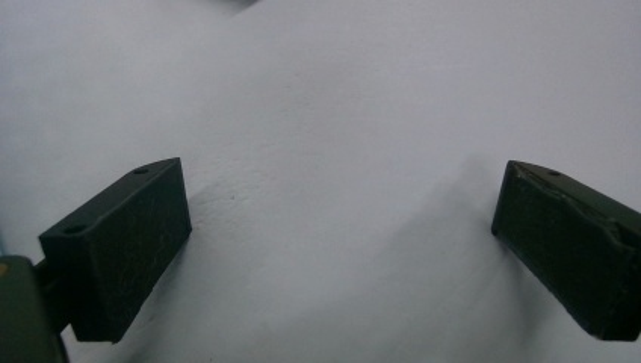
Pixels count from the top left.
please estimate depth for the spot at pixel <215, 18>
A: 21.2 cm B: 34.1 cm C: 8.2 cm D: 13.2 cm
D
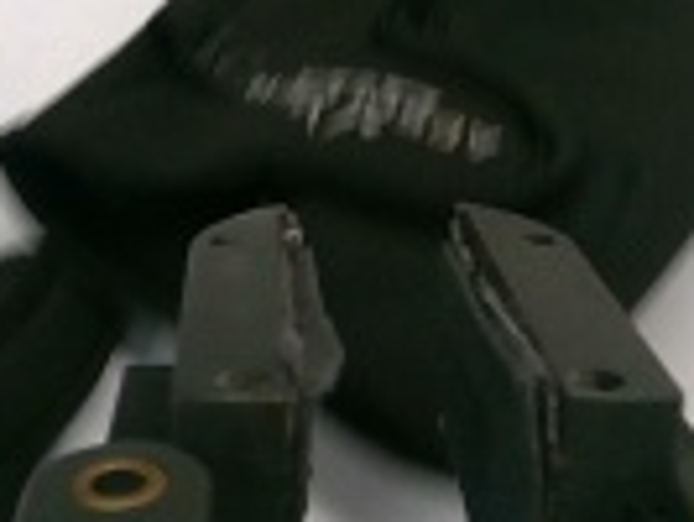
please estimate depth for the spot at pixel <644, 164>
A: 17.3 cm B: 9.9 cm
A
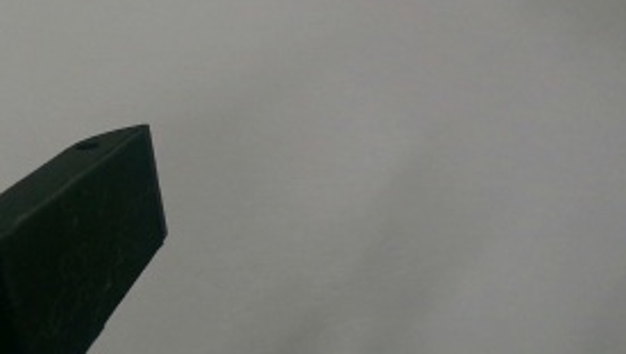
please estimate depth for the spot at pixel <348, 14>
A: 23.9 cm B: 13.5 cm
A
